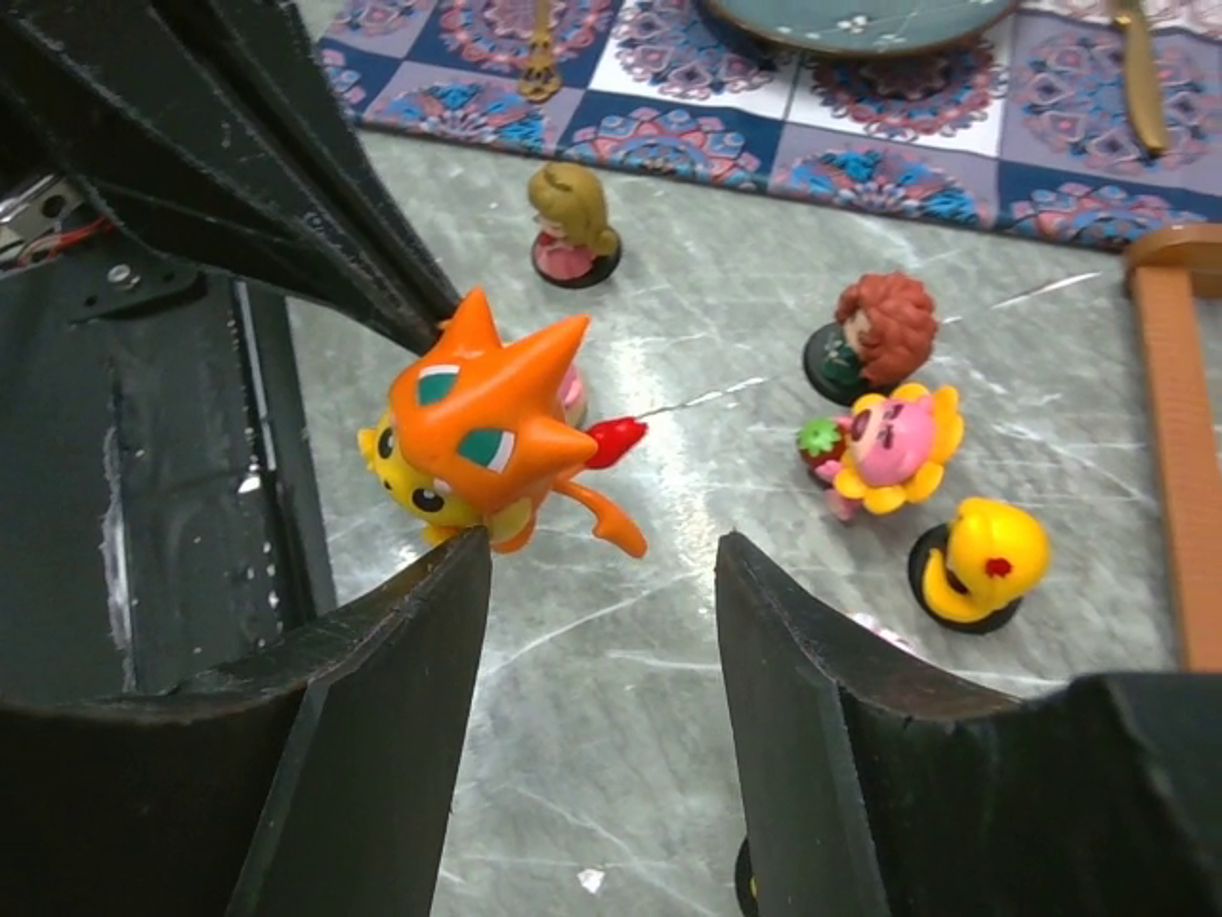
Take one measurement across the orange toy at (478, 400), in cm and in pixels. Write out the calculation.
Real size: about 5.2 cm
Endpoints: (456, 314), (516, 549)
Size in pixels = sqrt((516 - 456)^2 + (549 - 314)^2) = 243 px
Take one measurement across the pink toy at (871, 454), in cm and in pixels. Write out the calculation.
Real size: about 6.1 cm
Endpoints: (815, 471), (962, 429)
Size in pixels = sqrt((962 - 815)^2 + (471 - 429)^2) = 153 px
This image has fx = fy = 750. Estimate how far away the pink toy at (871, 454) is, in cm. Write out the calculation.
Distance = focal length * real size / size in pixels = 750 * 6.1 / 153 = 29.9 cm
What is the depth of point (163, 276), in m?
0.385
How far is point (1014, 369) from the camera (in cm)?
35.0
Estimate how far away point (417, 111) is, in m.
0.430
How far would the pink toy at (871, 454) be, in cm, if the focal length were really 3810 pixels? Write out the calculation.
Distance = focal length * real size / size in pixels = 3810 * 6.1 / 153 = 151.9 cm
